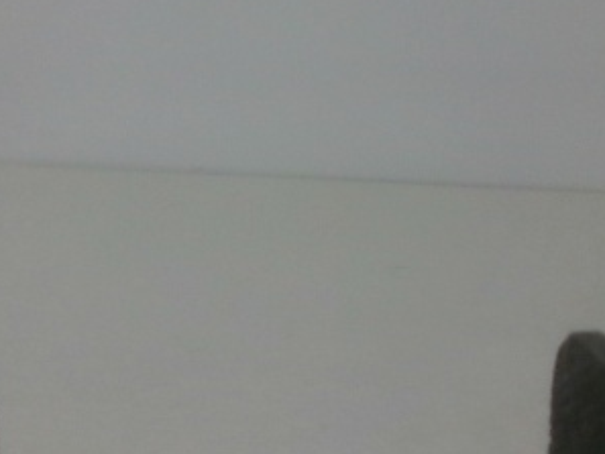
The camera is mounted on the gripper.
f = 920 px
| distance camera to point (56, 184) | 65 centimeters |
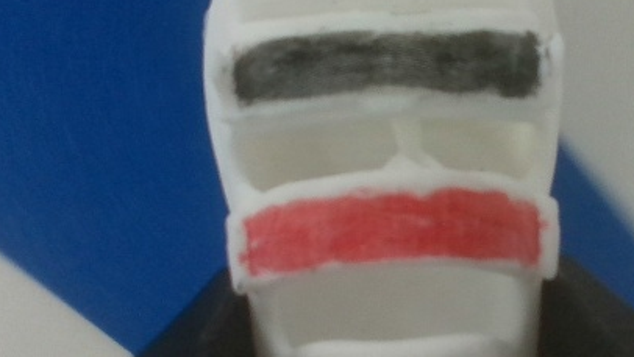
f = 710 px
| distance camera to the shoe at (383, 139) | 10 centimeters |
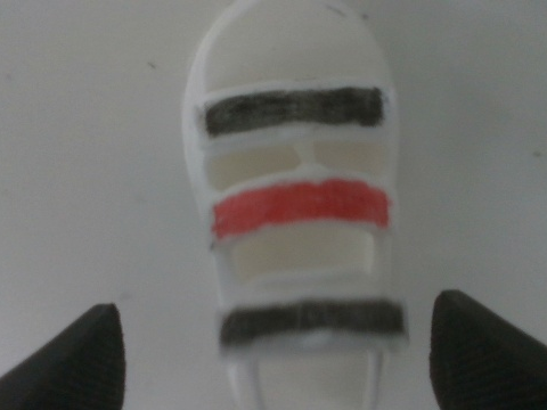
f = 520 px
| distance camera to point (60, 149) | 16 centimeters |
